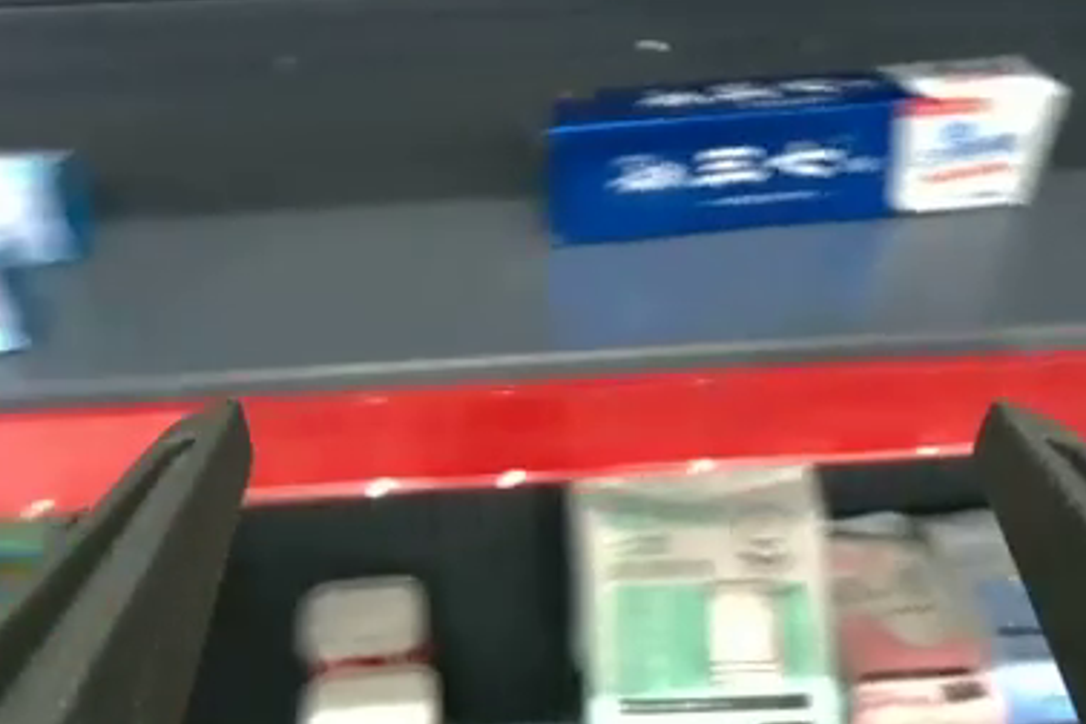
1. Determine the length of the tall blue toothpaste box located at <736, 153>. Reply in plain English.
About 14.7cm.
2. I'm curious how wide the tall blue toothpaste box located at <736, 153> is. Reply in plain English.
6.0cm or so.
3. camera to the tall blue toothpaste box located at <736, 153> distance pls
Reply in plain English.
It's 39.0cm away.
